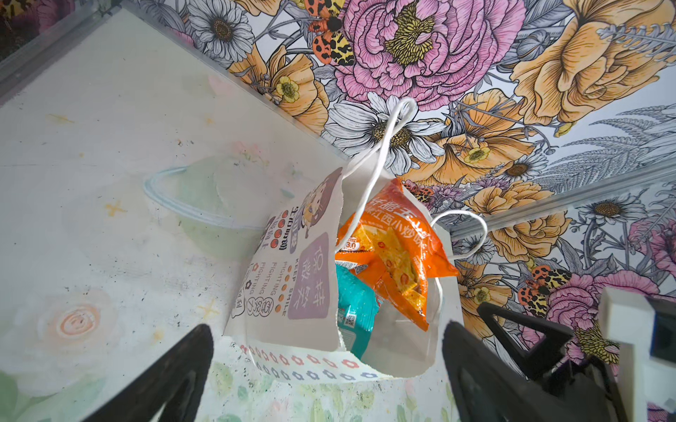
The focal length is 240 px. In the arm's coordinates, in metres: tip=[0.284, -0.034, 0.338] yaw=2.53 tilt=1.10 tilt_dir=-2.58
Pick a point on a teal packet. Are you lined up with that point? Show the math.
Teal packet: pixel (357, 304)
Where the gripper would land if lowered straight down: (179, 343)
Offset right in the picture ≈ 0.124 m
Offset up in the picture ≈ 0.033 m
Picture right, in the arm's axes = (cos(yaw), sin(yaw)) = (cos(2.53), sin(2.53)) = (-0.819, 0.574)
Picture up, in the arm's axes = (-sin(yaw), cos(yaw)) = (-0.574, -0.819)
Move = offset right * picture right + offset up * picture up = 0.124 * (-0.819, 0.574) + 0.033 * (-0.574, -0.819) = (-0.120, 0.044) m
Goal = tip + move = (0.284, -0.034) + (-0.120, 0.044) = (0.164, 0.010) m
Length of the move = sqrt((-0.120)^2 + 0.044^2) = 0.128 m
Lined up (within 0.02 m)? 0.128 >= 0.02, so no
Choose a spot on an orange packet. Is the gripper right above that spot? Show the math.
Orange packet: pixel (393, 243)
Where the gripper would land if lowered straight down: (179, 343)
Offset right in the picture ≈ 0.109 m
Offset up in the picture ≈ 0.074 m
Picture right, in the arm's axes = (cos(yaw), sin(yaw)) = (cos(2.53), sin(2.53)) = (-0.819, 0.574)
Picture up, in the arm's axes = (-sin(yaw), cos(yaw)) = (-0.574, -0.819)
Move = offset right * picture right + offset up * picture up = 0.109 * (-0.819, 0.574) + 0.074 * (-0.574, -0.819) = (-0.132, 0.002) m
Goal = tip + move = (0.284, -0.034) + (-0.132, 0.002) = (0.152, -0.032) m
Length of the move = sqrt((-0.132)^2 + 0.002^2) = 0.132 m
Lined up (within 0.02 m)? 0.132 >= 0.02, so no
